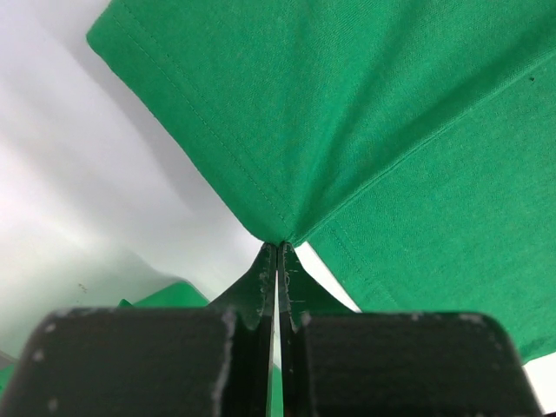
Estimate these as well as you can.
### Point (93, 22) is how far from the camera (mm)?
about 137 millimeters

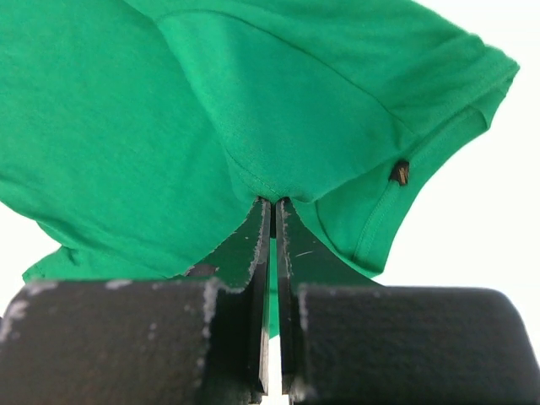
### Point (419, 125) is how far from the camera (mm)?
about 254 millimeters

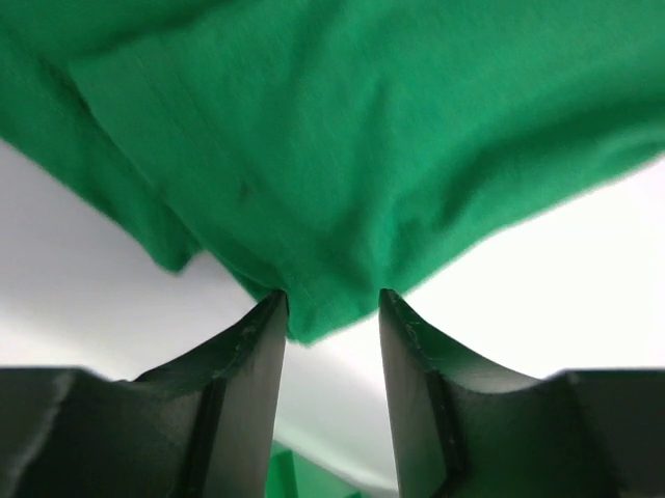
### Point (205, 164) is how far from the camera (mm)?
about 110 millimeters

